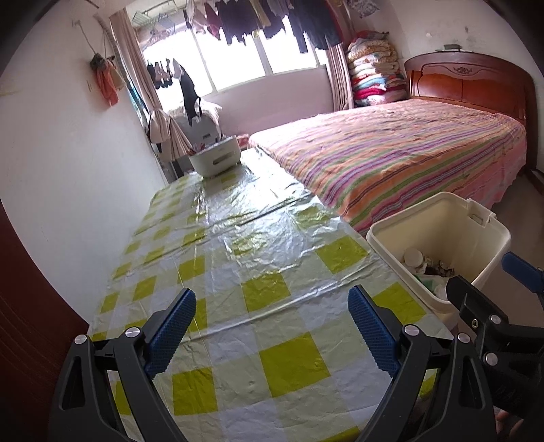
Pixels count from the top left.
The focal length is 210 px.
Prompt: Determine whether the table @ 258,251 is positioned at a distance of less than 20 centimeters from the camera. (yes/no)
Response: no

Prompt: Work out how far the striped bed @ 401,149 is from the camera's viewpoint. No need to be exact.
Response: 48 centimeters

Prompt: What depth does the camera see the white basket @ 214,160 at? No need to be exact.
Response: 76 centimeters

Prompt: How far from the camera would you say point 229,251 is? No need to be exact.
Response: 35 centimeters

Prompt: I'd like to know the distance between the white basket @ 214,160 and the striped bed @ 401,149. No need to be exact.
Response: 66 centimeters

